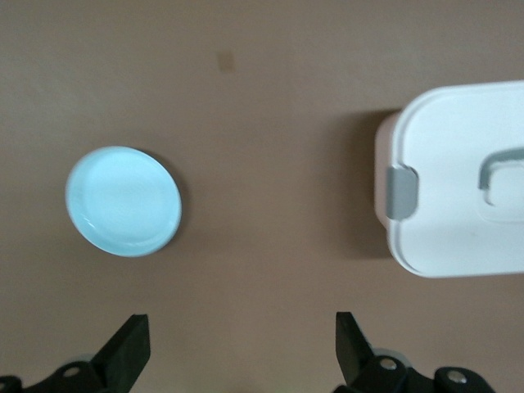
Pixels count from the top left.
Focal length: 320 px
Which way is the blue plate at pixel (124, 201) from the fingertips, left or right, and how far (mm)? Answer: 230 mm left.
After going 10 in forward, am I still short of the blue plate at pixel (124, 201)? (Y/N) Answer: Y.
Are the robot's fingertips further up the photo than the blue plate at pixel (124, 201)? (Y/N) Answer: N.
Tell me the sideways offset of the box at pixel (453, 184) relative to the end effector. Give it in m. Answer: 0.238 m right.
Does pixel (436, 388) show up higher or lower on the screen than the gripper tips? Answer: Lower.
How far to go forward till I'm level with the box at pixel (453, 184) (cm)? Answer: About 22.2 cm.
